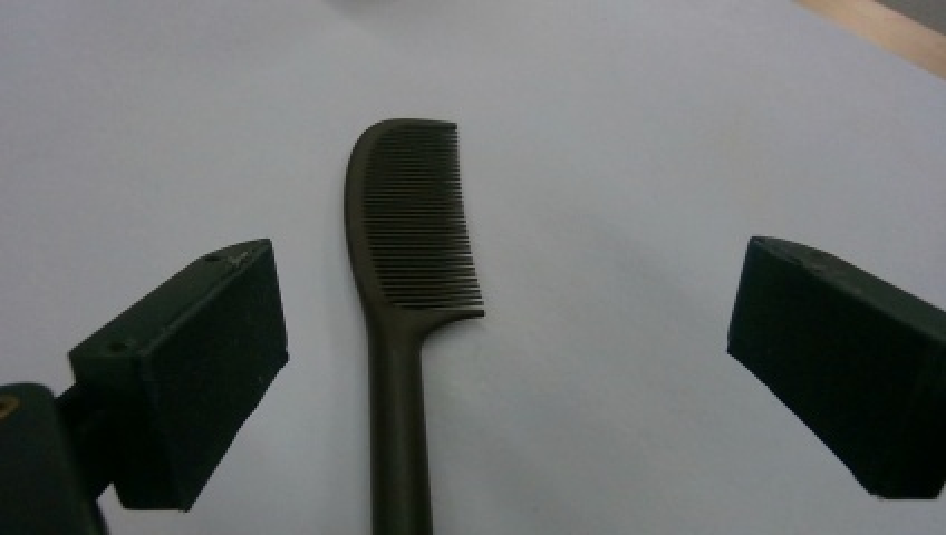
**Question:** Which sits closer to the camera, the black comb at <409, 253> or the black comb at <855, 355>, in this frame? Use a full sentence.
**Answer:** The nearer to the camera, of the black comb at <409, 253> and the black comb at <855, 355>, is the black comb at <855, 355>.

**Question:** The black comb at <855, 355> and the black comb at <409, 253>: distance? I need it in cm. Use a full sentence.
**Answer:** The real-world distance between the black comb at <855, 355> and the black comb at <409, 253> is approximately 15.1 cm.

